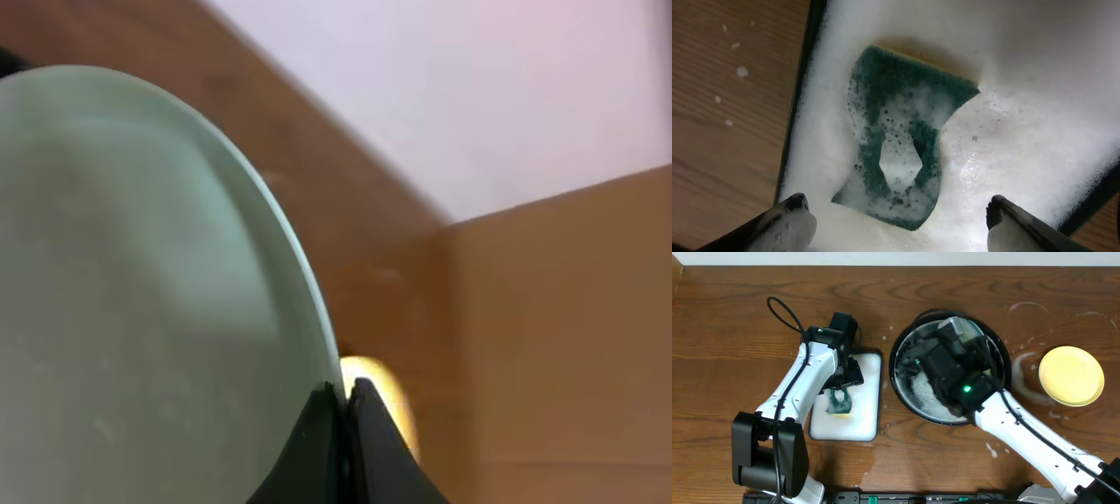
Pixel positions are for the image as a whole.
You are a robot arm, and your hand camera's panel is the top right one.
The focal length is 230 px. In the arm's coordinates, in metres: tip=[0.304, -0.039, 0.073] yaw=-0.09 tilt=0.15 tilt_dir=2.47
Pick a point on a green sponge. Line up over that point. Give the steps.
Green sponge: pixel (875, 105)
Spot straight below the gripper: (906, 150)
Gap right in the picture ~ -0.020 m
Gap up in the picture ~ 0.028 m
Picture right, in the arm's axes = (cos(yaw), sin(yaw)) = (cos(-0.09), sin(-0.09)) = (0.996, -0.090)
Picture up, in the arm's axes = (-sin(yaw), cos(yaw)) = (0.090, 0.996)
Move = gap right * picture right + gap up * picture up = -0.020 * (0.996, -0.090) + 0.028 * (0.090, 0.996) = (-0.017, 0.030) m
Goal = tip + move = (0.304, -0.039) + (-0.017, 0.030) = (0.287, -0.009) m
Length of the move = sqrt((-0.017)**2 + 0.030**2) = 0.034 m
Lined up already (within 0.02 m)? 0.034 >= 0.02, so no
